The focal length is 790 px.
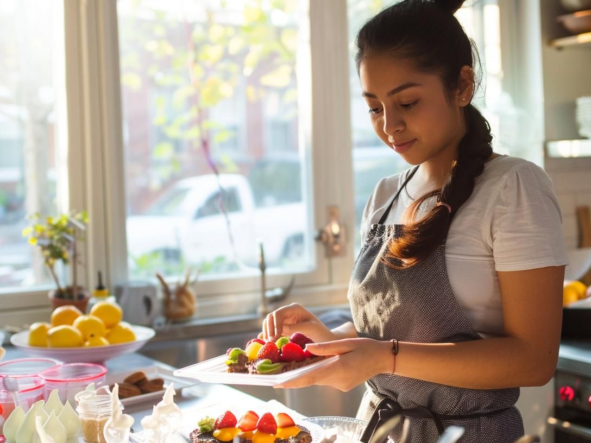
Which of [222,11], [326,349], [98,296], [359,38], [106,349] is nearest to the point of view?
[326,349]

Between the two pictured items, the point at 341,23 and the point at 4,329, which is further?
the point at 341,23

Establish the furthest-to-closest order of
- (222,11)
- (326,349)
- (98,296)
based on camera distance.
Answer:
(222,11) → (98,296) → (326,349)

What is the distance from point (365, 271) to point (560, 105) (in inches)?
75.4

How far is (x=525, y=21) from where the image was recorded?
326 centimetres

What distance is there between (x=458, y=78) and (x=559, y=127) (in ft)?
6.12

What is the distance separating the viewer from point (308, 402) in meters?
2.36

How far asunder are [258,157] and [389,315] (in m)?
1.52

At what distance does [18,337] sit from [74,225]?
543 mm

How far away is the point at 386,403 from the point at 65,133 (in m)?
1.54

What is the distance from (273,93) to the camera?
2.99m

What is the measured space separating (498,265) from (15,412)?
85cm

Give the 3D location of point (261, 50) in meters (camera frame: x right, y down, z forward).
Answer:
(-0.13, -0.64, 2.95)

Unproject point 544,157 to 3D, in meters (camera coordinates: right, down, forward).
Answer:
(0.98, -0.25, 3.15)

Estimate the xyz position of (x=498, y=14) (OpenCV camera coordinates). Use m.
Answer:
(0.84, -0.85, 3.30)

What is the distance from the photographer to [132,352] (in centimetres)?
234

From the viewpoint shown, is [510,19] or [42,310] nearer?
[42,310]

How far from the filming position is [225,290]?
287cm

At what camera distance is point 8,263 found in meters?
2.59

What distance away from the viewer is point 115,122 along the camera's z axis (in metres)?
2.65

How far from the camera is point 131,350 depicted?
2063mm

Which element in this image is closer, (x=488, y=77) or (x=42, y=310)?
(x=42, y=310)

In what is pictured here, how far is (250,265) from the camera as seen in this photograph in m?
2.95
